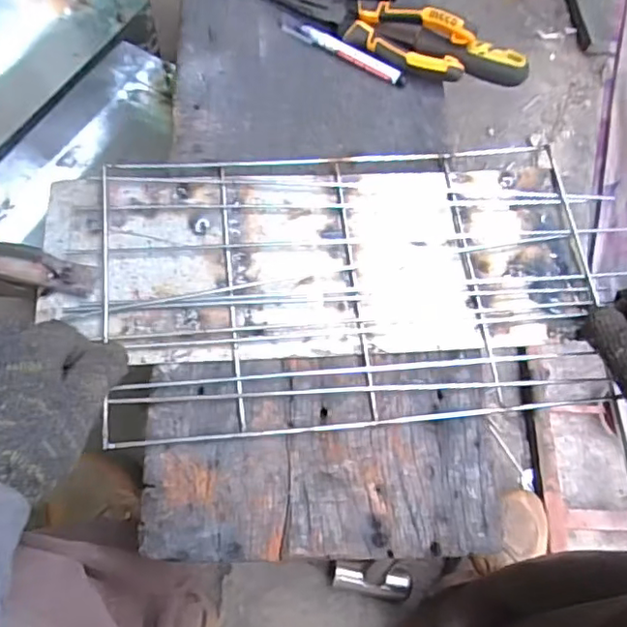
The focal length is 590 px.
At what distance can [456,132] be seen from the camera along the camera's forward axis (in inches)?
41.82

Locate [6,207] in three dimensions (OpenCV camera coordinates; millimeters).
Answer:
(-414, -143, 789)

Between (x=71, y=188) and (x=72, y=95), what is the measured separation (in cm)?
44.0

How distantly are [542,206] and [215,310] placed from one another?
28.9 cm

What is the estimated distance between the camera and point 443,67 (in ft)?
1.728

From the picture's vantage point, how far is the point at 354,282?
1.512ft

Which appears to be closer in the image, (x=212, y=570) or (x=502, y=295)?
(x=502, y=295)

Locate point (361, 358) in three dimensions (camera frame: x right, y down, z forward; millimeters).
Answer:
(36, 34, 439)

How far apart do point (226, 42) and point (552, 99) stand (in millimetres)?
780

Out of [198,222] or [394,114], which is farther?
[394,114]

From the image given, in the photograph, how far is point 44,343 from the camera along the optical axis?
0.349 meters

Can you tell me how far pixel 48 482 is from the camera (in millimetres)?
319

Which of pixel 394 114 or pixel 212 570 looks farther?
pixel 212 570

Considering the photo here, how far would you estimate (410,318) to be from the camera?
0.454 meters

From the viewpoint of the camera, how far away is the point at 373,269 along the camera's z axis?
0.466 m

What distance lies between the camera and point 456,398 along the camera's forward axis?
43.7cm

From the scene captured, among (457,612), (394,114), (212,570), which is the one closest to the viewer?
(394,114)

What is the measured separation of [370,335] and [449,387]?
7.1 centimetres

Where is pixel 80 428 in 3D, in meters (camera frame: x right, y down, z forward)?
(-0.136, 0.067, 0.341)

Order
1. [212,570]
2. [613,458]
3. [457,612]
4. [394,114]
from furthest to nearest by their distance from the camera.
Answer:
[613,458]
[212,570]
[457,612]
[394,114]

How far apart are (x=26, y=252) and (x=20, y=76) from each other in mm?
642

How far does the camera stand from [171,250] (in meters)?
0.460

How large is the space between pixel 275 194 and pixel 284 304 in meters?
0.099
